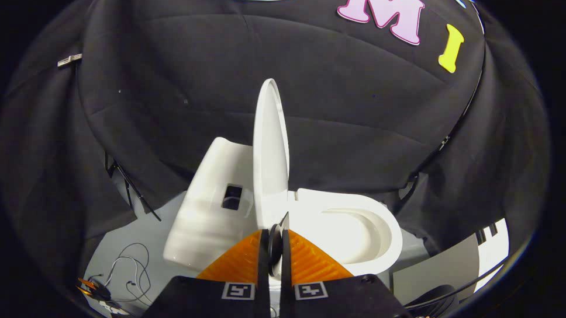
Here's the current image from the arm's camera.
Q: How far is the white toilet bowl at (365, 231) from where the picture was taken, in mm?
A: 668
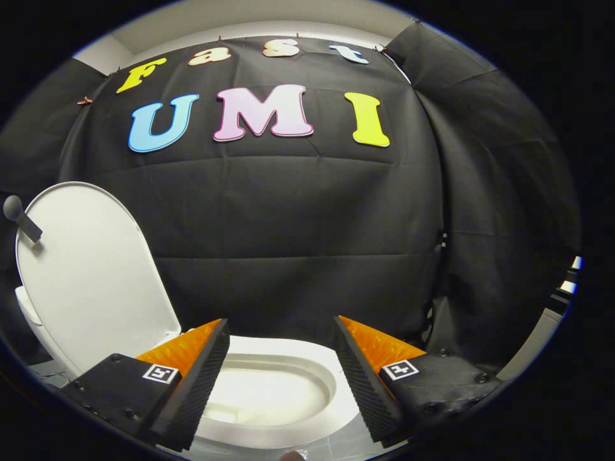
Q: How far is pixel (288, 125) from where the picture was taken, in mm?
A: 668
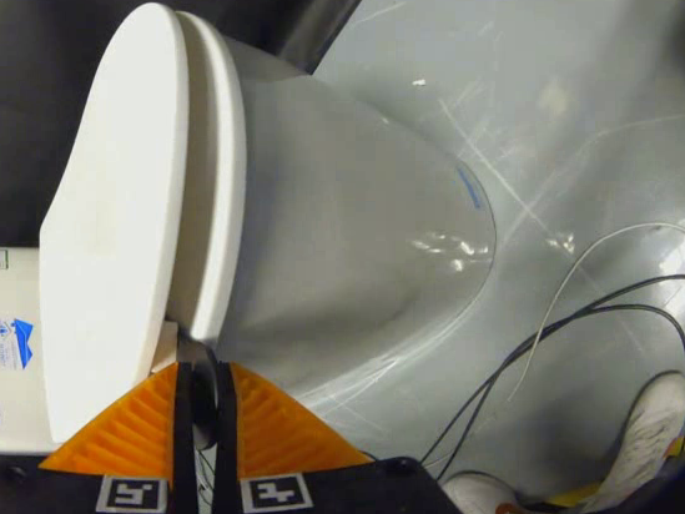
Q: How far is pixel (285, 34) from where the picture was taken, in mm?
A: 645
